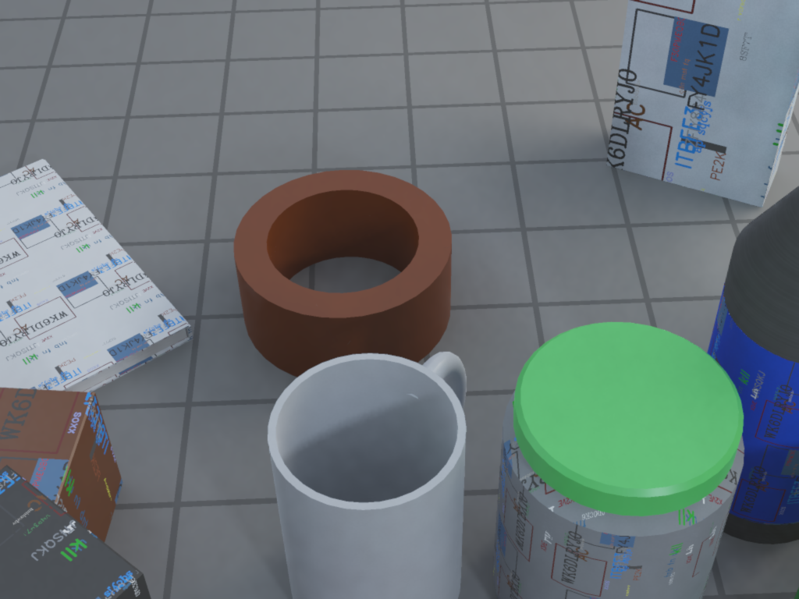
Question: Measured from the camera, is the jar at pixel (616,467) farther than the mug at pixel (372,456)?
Answer: No.

Question: Measured from the camera, is the surface at (655,386) farther than the surface at (690,335)?
Answer: No.

Question: Measured from the camera, is the surface at (626,518) farther than the surface at (212,435)?
Answer: No.

Question: Measured from the camera, is the surface at (632,76) farther than the surface at (654,374)?
Answer: Yes.

